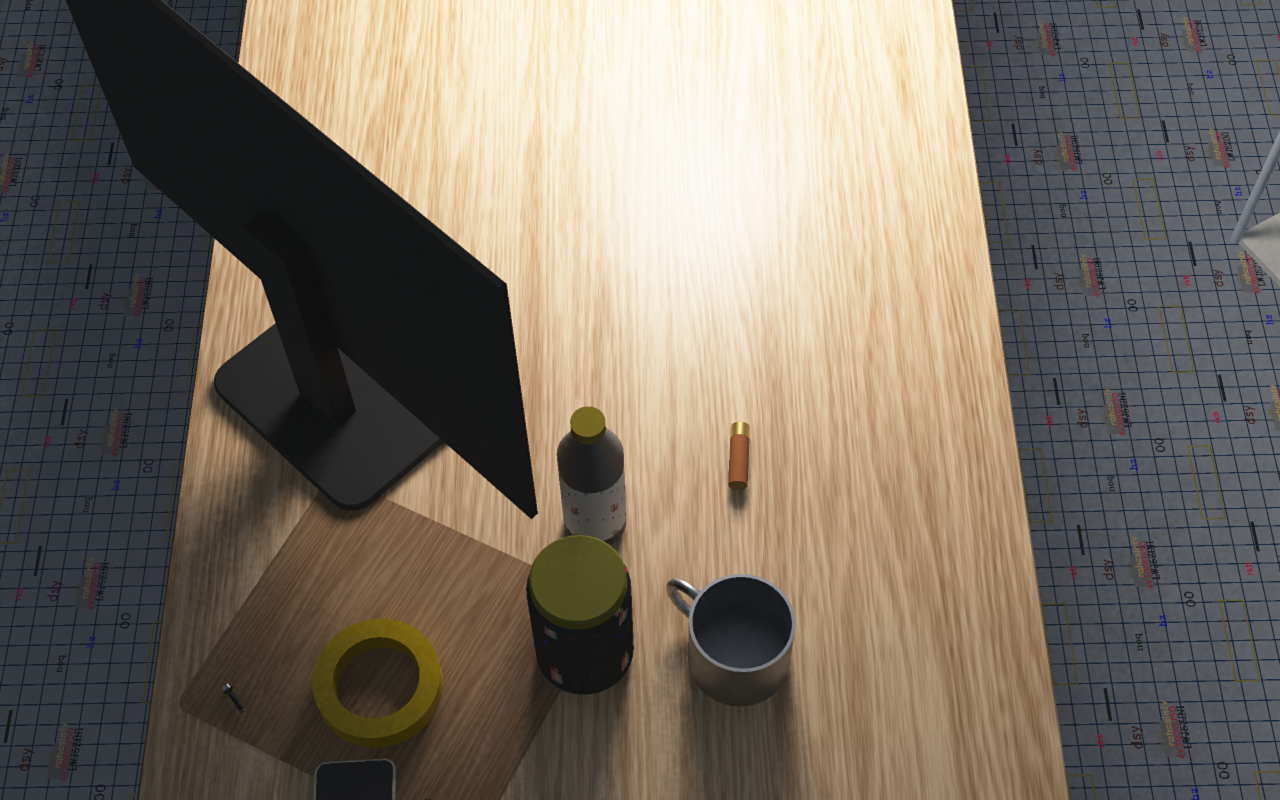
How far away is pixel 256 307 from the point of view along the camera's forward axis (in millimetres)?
1773

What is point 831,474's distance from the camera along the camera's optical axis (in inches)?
65.53

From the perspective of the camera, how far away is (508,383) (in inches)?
52.18

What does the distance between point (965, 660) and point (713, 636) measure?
0.225 meters

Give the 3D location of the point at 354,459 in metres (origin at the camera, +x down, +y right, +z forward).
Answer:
(0.057, -0.271, 1.667)

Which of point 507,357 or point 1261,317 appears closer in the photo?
point 507,357

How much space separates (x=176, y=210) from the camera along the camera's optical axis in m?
2.830

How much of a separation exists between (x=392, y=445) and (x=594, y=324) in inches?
9.42

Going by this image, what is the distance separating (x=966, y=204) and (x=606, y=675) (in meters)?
0.653

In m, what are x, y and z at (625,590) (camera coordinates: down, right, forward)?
(0.157, -0.012, 1.443)

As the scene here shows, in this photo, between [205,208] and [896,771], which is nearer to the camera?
[896,771]

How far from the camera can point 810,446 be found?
1.681 metres

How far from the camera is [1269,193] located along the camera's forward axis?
110.97 inches

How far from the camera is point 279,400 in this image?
170.2cm

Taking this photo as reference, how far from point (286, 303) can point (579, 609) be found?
0.377m

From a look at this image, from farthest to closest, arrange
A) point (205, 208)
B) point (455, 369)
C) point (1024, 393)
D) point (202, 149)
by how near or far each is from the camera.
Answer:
point (1024, 393) > point (205, 208) > point (202, 149) > point (455, 369)

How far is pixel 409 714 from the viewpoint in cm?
151.9
